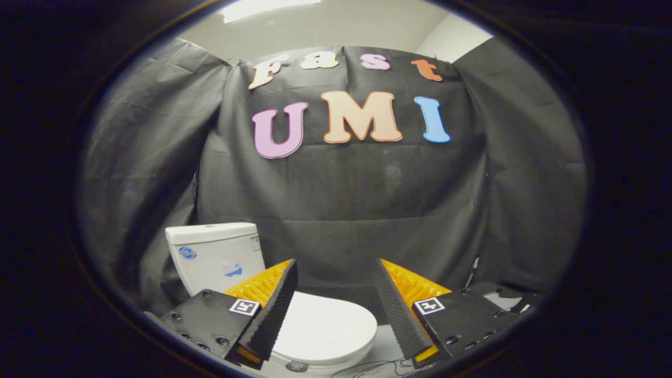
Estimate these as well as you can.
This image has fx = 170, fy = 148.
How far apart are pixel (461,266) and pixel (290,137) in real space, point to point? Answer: Approximately 1141 mm.
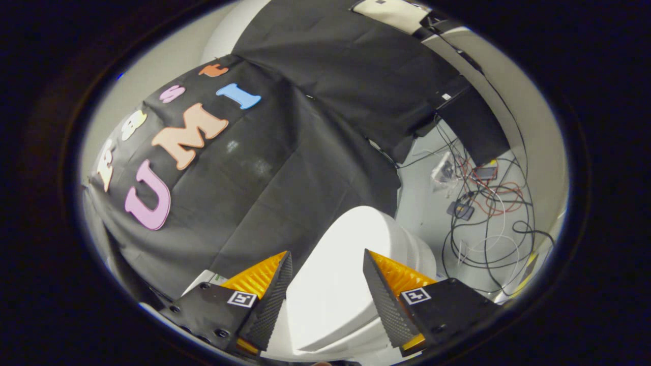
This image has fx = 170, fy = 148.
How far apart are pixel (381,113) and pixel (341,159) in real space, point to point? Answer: Approximately 441 mm.
